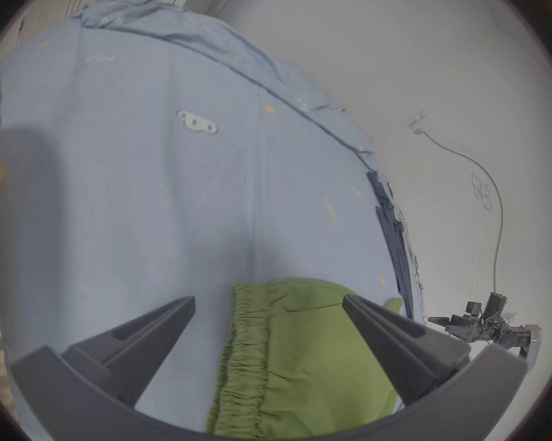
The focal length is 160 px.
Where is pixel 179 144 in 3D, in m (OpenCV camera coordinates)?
(-0.095, -0.076, 0.135)

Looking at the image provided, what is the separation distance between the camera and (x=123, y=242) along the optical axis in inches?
3.11

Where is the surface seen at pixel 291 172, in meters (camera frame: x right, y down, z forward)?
(0.024, -0.073, 0.239)

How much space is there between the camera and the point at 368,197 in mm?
498

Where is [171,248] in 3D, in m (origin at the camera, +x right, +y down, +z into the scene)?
(-0.074, 0.020, 0.100)

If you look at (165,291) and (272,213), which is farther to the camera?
(272,213)

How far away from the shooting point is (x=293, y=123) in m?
0.335

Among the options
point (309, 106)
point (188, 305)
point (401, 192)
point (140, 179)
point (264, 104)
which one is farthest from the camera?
point (401, 192)

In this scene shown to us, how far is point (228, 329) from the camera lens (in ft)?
0.333

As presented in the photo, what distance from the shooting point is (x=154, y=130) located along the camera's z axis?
12.0cm

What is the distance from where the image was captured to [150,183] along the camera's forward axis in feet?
0.343

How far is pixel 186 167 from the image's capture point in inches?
5.16

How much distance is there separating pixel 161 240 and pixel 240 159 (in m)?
0.127

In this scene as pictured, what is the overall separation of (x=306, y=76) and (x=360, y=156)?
412 mm

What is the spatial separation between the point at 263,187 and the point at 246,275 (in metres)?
0.104

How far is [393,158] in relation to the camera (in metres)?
0.984

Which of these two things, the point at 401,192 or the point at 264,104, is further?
the point at 401,192

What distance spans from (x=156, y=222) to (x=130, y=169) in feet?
0.172

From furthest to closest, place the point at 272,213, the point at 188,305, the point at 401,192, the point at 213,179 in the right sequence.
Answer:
1. the point at 401,192
2. the point at 272,213
3. the point at 213,179
4. the point at 188,305

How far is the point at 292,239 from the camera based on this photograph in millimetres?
182

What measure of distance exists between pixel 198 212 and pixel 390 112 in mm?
1639

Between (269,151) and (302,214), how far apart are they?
0.104m

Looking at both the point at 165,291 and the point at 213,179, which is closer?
the point at 165,291
